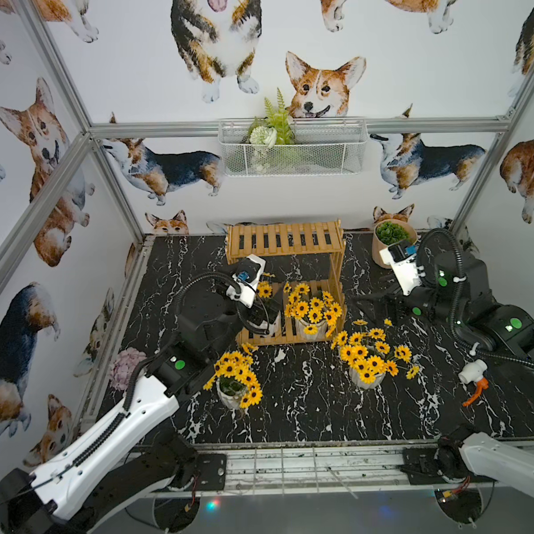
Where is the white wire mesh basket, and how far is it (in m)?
(332, 146), 0.860 m
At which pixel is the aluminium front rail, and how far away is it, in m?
(372, 468), 0.767 m
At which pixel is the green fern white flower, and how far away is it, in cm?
(276, 128), 83.5 cm
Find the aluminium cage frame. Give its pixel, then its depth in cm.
(58, 180), 78.7 cm
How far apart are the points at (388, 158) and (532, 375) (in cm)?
78.4
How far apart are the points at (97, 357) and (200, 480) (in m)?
0.487
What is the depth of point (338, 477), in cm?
74.7
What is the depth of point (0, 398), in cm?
64.1
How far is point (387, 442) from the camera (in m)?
0.808
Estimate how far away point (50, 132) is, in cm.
80.0
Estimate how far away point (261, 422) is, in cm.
82.7
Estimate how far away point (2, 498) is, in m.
0.393
